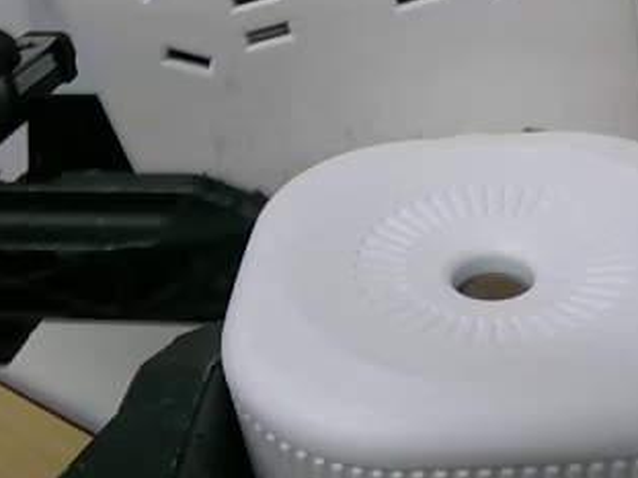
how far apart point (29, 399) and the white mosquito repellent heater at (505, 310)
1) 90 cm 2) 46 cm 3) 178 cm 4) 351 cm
2
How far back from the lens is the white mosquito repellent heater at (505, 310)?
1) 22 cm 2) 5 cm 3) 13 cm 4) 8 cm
4
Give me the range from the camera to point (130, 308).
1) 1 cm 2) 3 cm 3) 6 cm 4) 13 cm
4
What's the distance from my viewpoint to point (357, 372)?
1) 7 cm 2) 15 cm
1
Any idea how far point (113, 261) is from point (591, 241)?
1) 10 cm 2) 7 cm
2
